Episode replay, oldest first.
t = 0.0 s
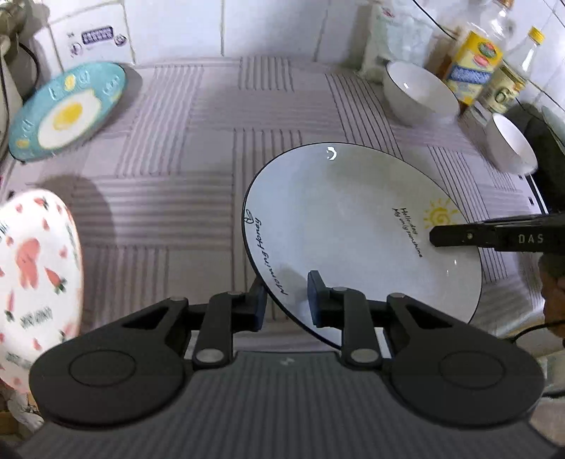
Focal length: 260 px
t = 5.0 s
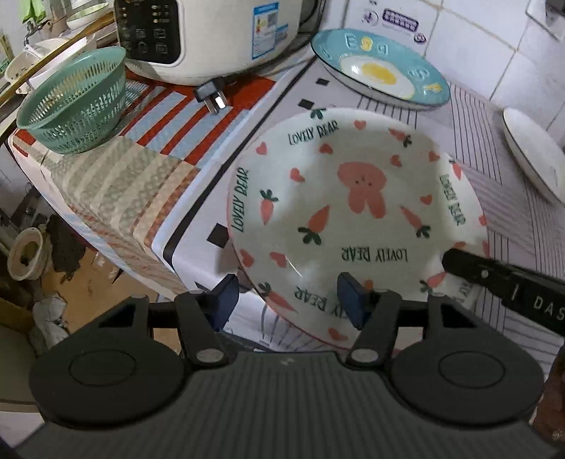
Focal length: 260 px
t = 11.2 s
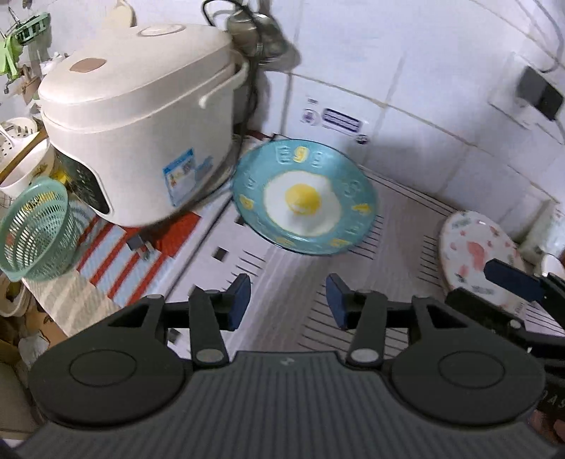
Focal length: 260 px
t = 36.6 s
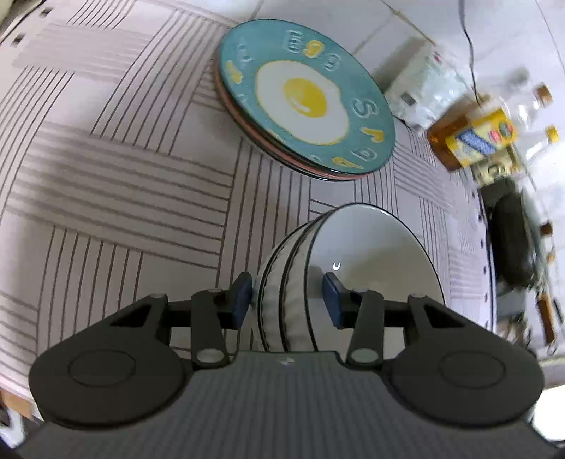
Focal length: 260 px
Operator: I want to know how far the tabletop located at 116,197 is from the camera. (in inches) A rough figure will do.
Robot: Approximately 6 inches.
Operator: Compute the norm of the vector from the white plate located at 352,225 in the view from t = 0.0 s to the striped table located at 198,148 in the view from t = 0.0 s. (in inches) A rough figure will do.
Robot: Approximately 7 inches.
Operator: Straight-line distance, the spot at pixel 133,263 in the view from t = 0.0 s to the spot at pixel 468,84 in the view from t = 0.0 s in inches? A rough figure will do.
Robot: Approximately 21 inches.
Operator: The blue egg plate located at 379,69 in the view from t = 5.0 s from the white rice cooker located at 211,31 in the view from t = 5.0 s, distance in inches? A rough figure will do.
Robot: Approximately 10 inches.
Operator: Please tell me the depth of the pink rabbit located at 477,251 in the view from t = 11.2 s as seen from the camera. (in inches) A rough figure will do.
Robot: Approximately 13 inches.
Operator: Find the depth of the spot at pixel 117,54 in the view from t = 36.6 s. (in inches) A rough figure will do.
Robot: Approximately 7 inches.
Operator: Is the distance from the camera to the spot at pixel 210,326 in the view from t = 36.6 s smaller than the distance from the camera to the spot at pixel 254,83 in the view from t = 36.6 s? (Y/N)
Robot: Y.
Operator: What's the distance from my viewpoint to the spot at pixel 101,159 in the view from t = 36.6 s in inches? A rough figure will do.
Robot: Approximately 6 inches.
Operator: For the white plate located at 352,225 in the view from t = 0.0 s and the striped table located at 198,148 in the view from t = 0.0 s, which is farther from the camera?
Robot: The striped table.
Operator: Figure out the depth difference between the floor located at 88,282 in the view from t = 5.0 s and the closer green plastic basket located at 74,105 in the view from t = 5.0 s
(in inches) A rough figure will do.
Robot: Approximately 30 inches.
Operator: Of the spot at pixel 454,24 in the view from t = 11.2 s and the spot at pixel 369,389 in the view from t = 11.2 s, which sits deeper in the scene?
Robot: The spot at pixel 454,24 in the view from t = 11.2 s.
